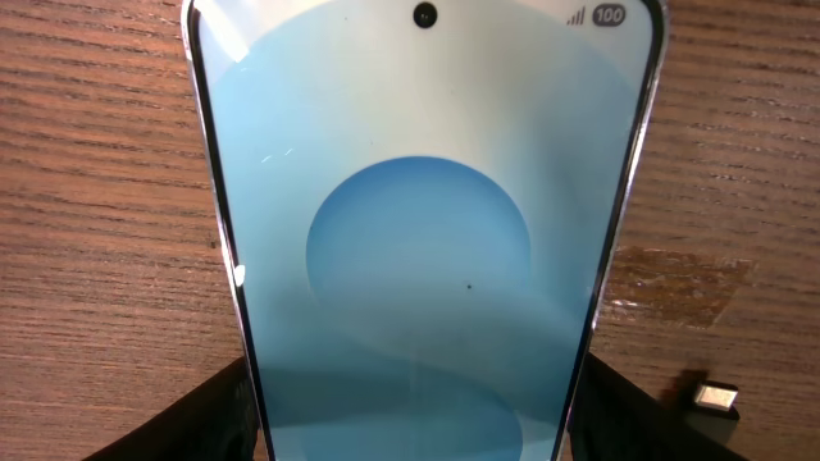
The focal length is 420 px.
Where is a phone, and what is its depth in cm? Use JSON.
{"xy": [426, 126], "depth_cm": 6.5}
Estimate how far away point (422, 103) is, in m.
0.064
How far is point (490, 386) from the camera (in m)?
0.084
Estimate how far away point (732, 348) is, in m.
0.095
